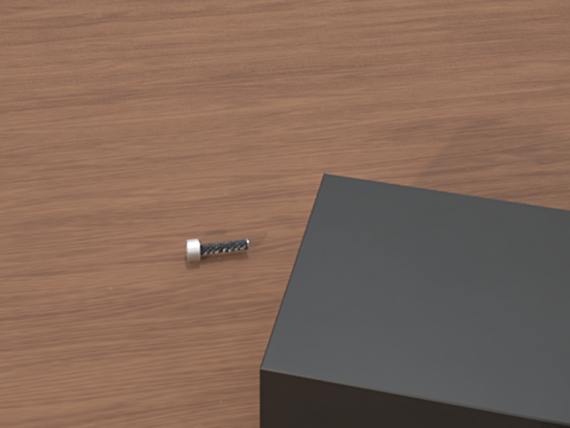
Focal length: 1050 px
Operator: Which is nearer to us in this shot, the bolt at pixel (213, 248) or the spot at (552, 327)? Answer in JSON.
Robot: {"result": "spot at (552, 327)"}
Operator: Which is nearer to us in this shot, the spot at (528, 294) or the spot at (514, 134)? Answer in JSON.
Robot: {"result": "spot at (528, 294)"}
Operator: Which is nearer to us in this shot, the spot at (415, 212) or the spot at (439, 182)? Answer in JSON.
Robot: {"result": "spot at (415, 212)"}
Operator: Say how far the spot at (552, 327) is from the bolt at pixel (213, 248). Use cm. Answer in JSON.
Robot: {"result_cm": 24.9}
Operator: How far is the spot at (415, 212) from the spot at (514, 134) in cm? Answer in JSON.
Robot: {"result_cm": 25.6}
